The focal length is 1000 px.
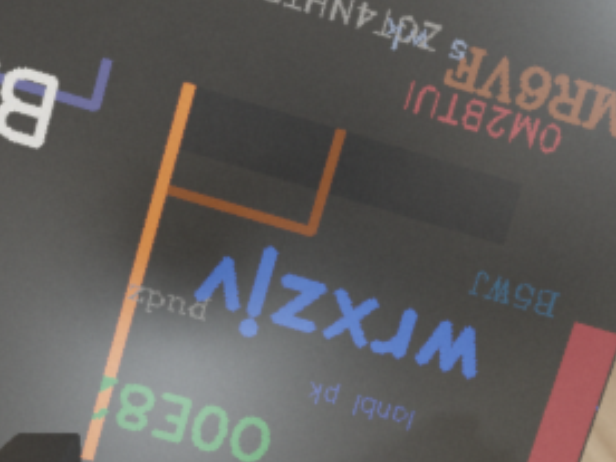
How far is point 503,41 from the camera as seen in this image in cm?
17.2

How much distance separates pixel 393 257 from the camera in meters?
0.177

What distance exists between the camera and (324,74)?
0.173 meters

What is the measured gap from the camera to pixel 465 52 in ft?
0.565

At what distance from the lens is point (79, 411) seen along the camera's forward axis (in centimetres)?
18.3

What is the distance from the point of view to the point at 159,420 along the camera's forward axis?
183 mm

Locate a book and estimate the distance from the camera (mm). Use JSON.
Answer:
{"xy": [246, 231], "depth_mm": 177}
